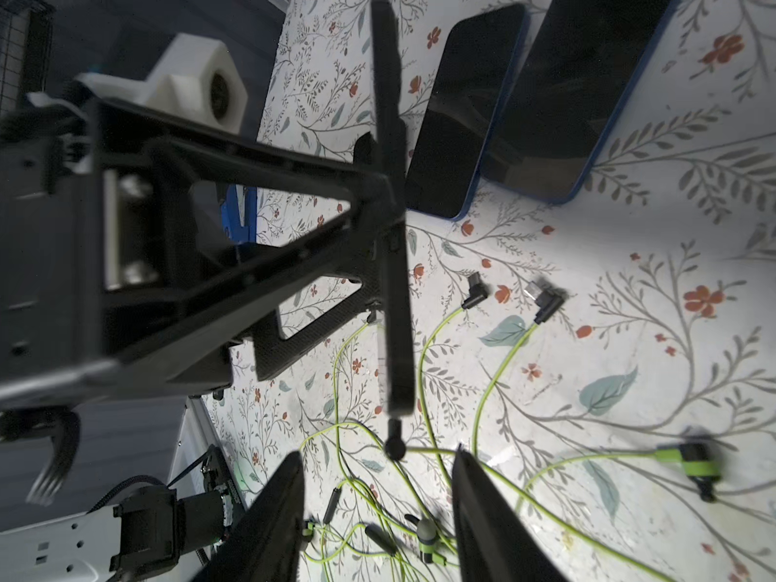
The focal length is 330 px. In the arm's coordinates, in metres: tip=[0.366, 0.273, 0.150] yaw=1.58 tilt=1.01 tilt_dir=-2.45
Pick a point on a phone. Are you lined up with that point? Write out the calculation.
Phone: pixel (482, 43)
Where the gripper would land if it went straight down: (554, 426)
Gap right in the picture ≈ -0.013 m
Gap up in the picture ≈ 0.253 m
Picture right, in the arm's axes = (cos(yaw), sin(yaw)) = (cos(1.58), sin(1.58)) = (-0.009, 1.000)
Picture up, in the arm's axes = (-sin(yaw), cos(yaw)) = (-1.000, -0.009)
Move = gap right × picture right + gap up × picture up = -0.013 × (-0.009, 1.000) + 0.253 × (-1.000, -0.009) = (-0.253, -0.015) m
New position = tip + move = (0.366, 0.273) + (-0.253, -0.015) = (0.113, 0.258) m
Distance to move = √((-0.253)² + (-0.015)²) = 0.253 m
Lined up (within 0.02 m)? 0.253 ≥ 0.02, so no
